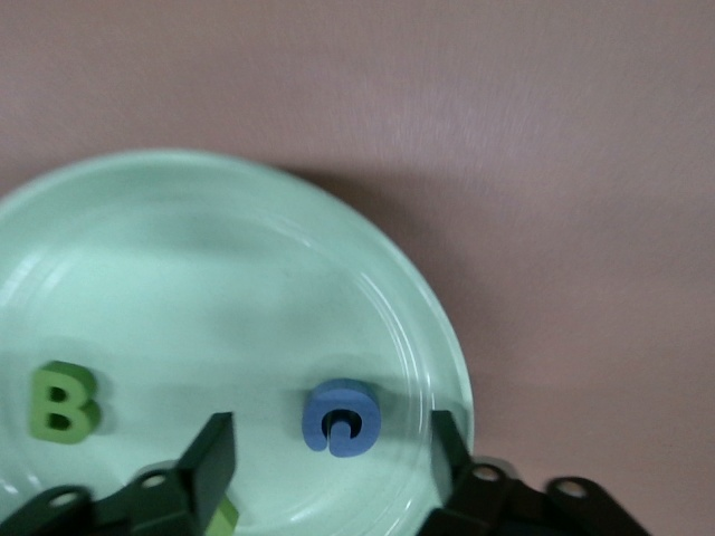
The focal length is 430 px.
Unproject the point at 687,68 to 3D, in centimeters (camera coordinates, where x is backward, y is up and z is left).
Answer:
(-14.6, 6.9, -11.2)

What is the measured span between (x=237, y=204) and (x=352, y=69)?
0.061 meters

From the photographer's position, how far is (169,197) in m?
0.148

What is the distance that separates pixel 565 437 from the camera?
0.179 metres

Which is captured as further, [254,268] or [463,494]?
[254,268]

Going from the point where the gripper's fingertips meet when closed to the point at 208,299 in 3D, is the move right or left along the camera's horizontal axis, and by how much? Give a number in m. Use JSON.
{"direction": "left", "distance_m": 0.047}

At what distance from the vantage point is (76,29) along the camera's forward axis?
5.75 inches

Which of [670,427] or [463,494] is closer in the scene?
[463,494]

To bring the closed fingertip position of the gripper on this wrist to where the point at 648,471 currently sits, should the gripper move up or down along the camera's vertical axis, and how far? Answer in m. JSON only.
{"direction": "down", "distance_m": 0.026}

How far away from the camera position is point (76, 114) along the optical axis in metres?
0.152

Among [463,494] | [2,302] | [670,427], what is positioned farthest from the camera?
[670,427]

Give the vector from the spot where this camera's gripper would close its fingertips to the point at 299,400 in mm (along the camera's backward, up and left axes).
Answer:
(-8, 8, 13)

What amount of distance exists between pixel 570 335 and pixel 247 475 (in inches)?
5.64

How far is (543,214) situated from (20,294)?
19.5cm

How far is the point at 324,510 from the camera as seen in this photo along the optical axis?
0.596 ft

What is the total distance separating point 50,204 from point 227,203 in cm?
5.5

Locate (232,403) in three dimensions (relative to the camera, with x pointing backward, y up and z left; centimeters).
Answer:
(-17.3, -5.4, 5.1)

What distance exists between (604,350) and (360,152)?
0.402 feet

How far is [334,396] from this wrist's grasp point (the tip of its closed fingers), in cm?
1.1

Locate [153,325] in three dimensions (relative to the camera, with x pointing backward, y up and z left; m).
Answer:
(-0.166, -0.022, 0.080)

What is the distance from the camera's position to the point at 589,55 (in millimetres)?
146

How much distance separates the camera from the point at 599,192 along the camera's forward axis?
15.6 cm

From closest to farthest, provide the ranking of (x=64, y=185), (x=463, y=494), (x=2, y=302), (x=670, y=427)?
(x=463, y=494) < (x=64, y=185) < (x=2, y=302) < (x=670, y=427)

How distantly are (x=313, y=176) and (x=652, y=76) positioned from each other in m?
0.122

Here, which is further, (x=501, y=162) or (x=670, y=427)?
(x=670, y=427)

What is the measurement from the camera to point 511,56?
0.481 ft

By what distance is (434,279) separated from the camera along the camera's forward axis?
0.164 m
